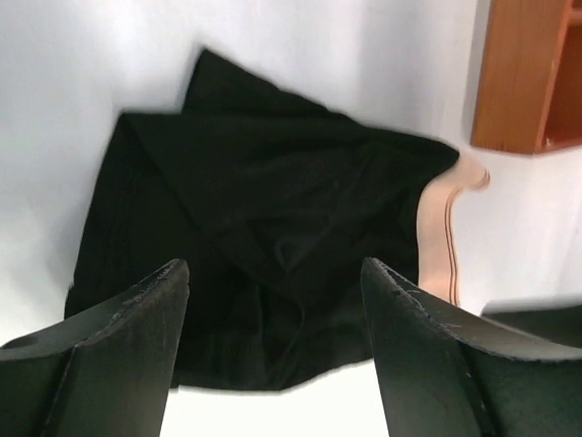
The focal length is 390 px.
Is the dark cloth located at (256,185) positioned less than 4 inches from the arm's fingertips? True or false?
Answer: true
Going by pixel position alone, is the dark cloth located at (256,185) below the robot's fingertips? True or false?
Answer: false
